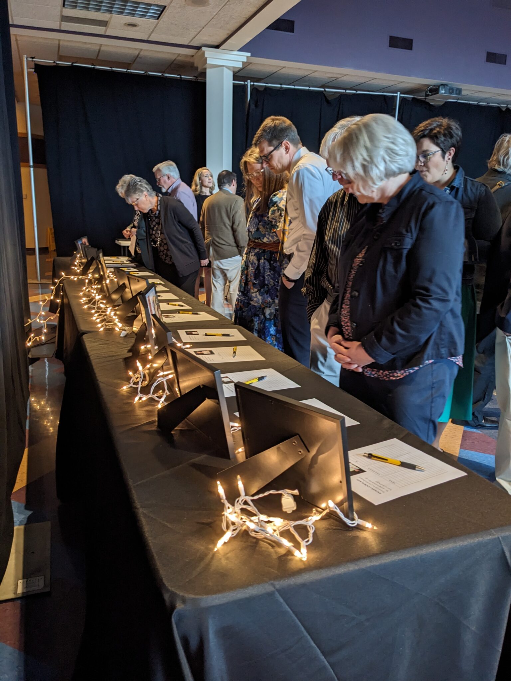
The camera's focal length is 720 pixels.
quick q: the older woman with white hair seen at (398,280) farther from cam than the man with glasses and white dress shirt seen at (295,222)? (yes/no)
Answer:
No
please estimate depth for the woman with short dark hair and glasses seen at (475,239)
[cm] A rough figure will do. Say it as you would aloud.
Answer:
Two hundred ninety-four centimetres
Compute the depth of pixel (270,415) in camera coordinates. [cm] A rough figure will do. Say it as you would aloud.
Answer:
One hundred sixty-six centimetres
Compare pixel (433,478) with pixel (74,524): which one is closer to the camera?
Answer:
Pixel (433,478)
